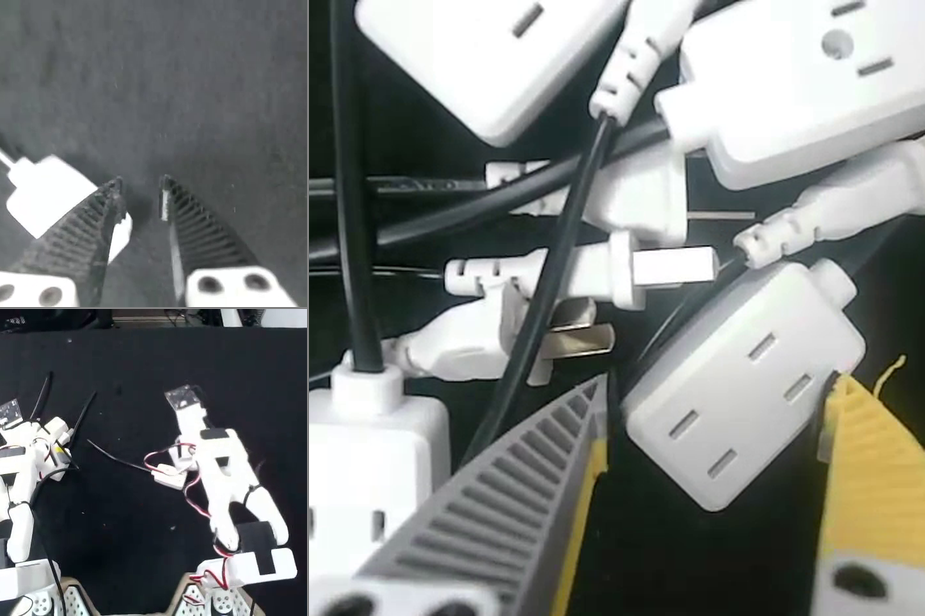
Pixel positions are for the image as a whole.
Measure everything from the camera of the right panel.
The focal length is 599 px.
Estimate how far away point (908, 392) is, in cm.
14.2
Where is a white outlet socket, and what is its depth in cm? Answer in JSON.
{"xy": [739, 395], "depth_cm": 11.4}
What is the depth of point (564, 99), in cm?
12.3
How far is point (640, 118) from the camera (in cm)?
11.3
